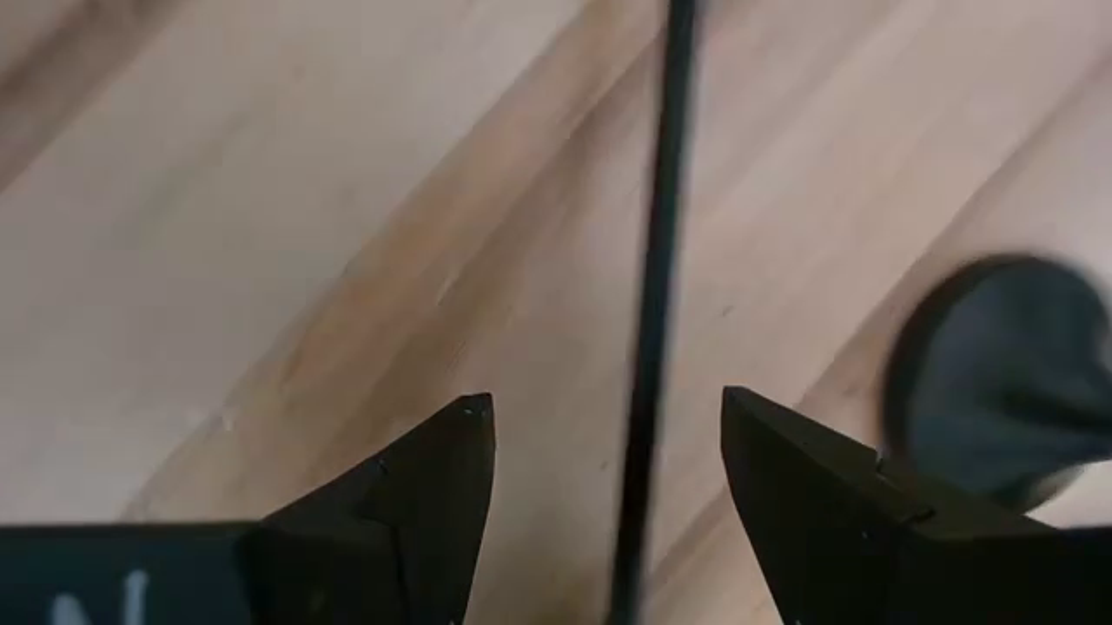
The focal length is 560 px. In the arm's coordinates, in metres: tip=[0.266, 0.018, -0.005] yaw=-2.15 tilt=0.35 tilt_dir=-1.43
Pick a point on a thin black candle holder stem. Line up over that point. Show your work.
Thin black candle holder stem: at (652, 348)
Going straight down, the gripper lands at: (598, 405)
Offset right in the picture ≈ 0.012 m
Offset up in the picture ≈ 0.011 m
Picture right, in the arm's axes = (cos(yaw), sin(yaw)) = (cos(-2.15), sin(-2.15)) = (-0.547, -0.837)
Picture up, in the arm's axes = (-sin(yaw), cos(yaw)) = (0.837, -0.547)
Move = offset right × picture right + offset up × picture up = 0.012 × (-0.547, -0.837) + 0.011 × (0.837, -0.547) = (0.003, -0.016) m
Target = tip + move = (0.266, 0.018) + (0.003, -0.016) = (0.269, 0.002) m
Distance to move = √(0.003² + (-0.016)²) = 0.016 m
Lined up already (within 0.02 m)? 0.016 < 0.02, so yes
